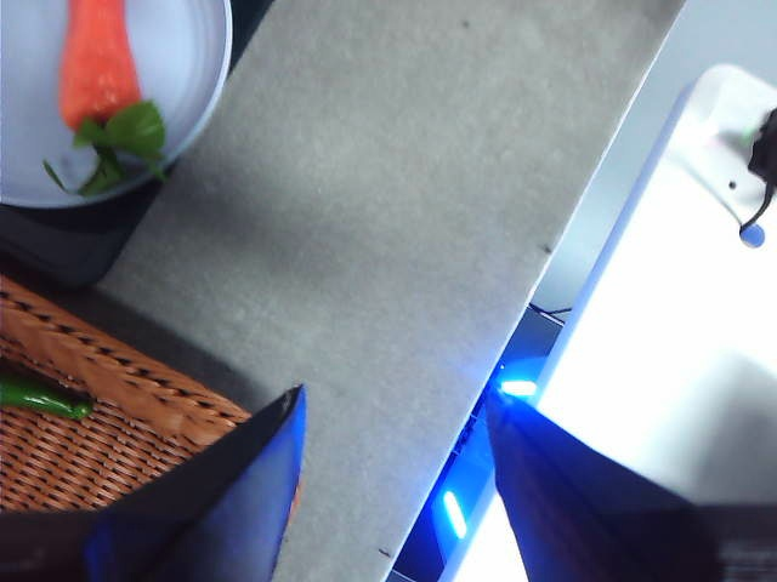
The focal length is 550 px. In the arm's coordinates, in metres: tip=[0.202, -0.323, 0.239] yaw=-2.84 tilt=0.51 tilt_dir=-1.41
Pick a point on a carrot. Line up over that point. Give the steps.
Carrot: at (98, 75)
Where the gripper would land: (371, 390)
Error right in the picture ≈ -0.162 m
Error up in the picture ≈ 0.184 m
Picture right, in the arm's axes = (cos(yaw), sin(yaw)) = (cos(-2.84), sin(-2.84)) = (-0.955, -0.297)
Picture up, in the arm's axes = (-sin(yaw), cos(yaw)) = (0.297, -0.955)
Move = error right × picture right + error up × picture up = -0.162 × (-0.955, -0.297) + 0.184 × (0.297, -0.955) = (0.209, -0.128) m
Goal = tip + move = (0.202, -0.323) + (0.209, -0.128) = (0.411, -0.451) m
Distance to move = √(0.209² + (-0.128)²) = 0.245 m
Lined up before moving (within 0.02 m)? 0.245 ≥ 0.02, so no
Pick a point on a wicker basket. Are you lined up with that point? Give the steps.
Wicker basket: at (154, 417)
Where the gripper would land: (371, 390)
Error right in the picture ≈ -0.121 m
Error up in the picture ≈ -0.014 m
Picture right, in the arm's axes = (cos(yaw), sin(yaw)) = (cos(-2.84), sin(-2.84)) = (-0.955, -0.297)
Picture up, in the arm's axes = (-sin(yaw), cos(yaw)) = (0.297, -0.955)
Move = error right × picture right + error up × picture up = -0.121 × (-0.955, -0.297) + (-0.014) × (0.297, -0.955) = (0.111, 0.049) m
Goal = tip + move = (0.202, -0.323) + (0.111, 0.049) = (0.313, -0.274) m
Distance to move = √(0.111² + 0.049²) = 0.121 m
Lined up (within 0.02 m)? 0.121 ≥ 0.02, so no
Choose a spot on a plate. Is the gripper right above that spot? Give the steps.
Plate: at (179, 36)
Where the gripper would land: (371, 390)
Error right in the picture ≈ -0.123 m
Error up in the picture ≈ 0.224 m
Picture right, in the arm's axes = (cos(yaw), sin(yaw)) = (cos(-2.84), sin(-2.84)) = (-0.955, -0.297)
Picture up, in the arm's axes = (-sin(yaw), cos(yaw)) = (0.297, -0.955)
Move = error right × picture right + error up × picture up = -0.123 × (-0.955, -0.297) + 0.224 × (0.297, -0.955) = (0.184, -0.177) m
Goal = tip + move = (0.202, -0.323) + (0.184, -0.177) = (0.386, -0.500) m
Distance to move = √(0.184² + (-0.177)²) = 0.255 m
Lined up (within 0.02 m)? 0.255 ≥ 0.02, so no
